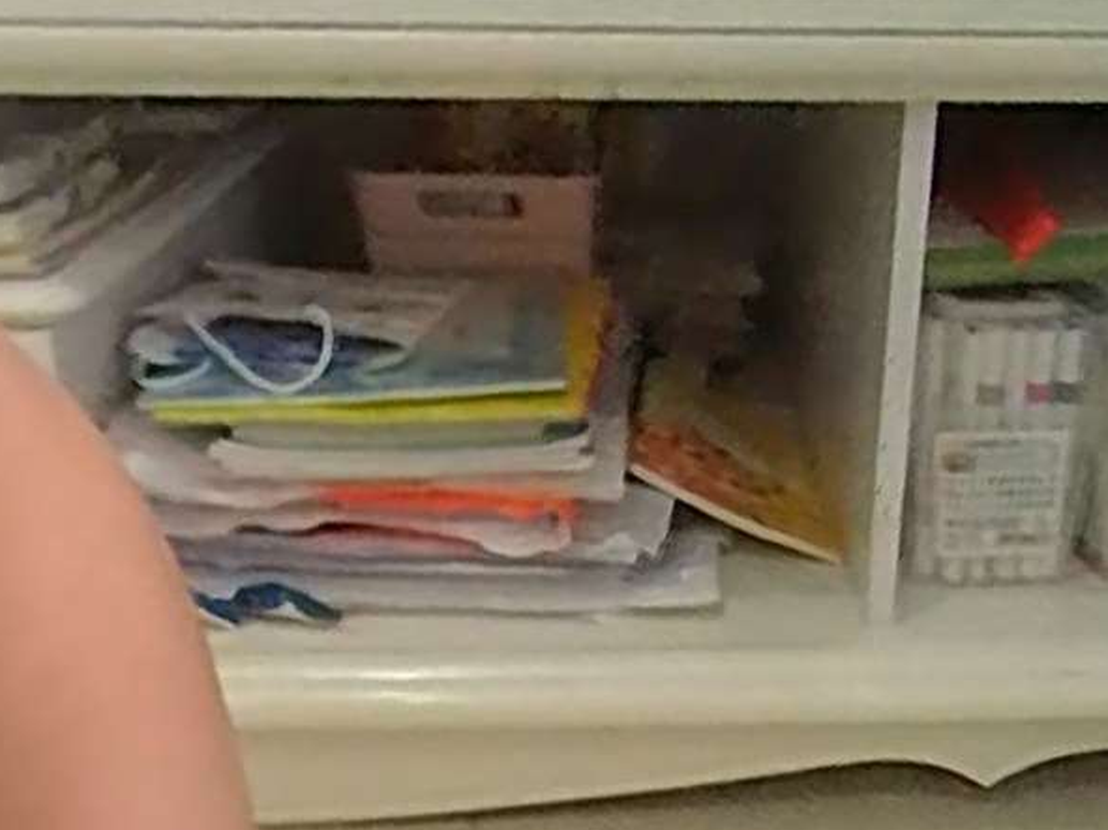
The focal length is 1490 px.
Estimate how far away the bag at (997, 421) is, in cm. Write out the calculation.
Edge pixels: (1008, 299), (986, 582)
True span ≈ 16.3 cm
Apparent span = √((1008 − 986)² + (582 − 299)²) = 284 px
Distance = focal length × true span ÷ apparent span = 1490 × 16.3 ÷ 284 = 85.5 cm
